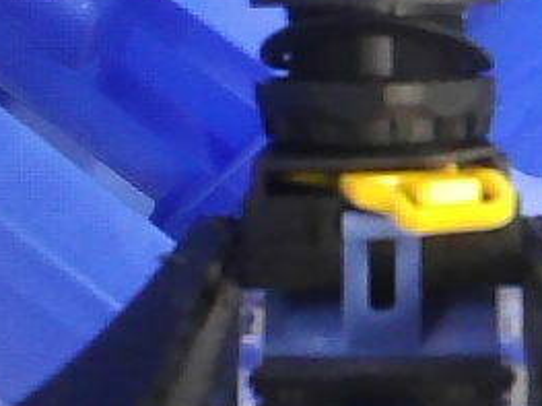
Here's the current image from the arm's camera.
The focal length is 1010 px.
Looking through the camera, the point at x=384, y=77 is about 0.111 meters away.
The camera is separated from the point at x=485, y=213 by 0.111 meters.
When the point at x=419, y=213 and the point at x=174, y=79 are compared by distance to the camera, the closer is the point at x=419, y=213.
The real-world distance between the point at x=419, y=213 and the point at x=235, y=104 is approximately 0.144 meters.
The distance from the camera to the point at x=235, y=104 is 0.248 meters.
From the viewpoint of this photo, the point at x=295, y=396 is 0.113 meters away.
